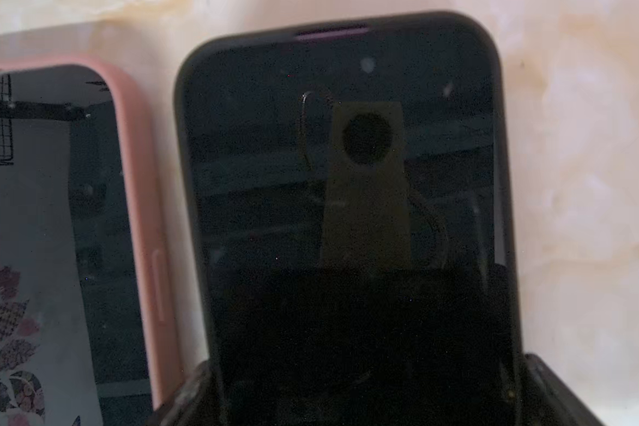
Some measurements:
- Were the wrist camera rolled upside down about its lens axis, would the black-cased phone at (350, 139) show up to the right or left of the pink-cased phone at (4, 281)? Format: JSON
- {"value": "left"}
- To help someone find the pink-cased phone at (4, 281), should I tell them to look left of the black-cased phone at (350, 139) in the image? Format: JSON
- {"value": "yes"}
